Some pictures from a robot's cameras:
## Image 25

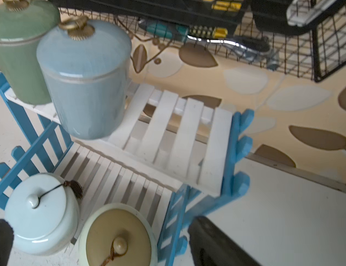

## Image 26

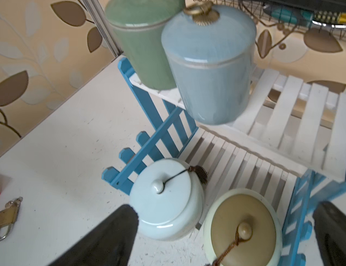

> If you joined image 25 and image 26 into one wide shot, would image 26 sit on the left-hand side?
Yes
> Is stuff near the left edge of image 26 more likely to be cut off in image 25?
Yes
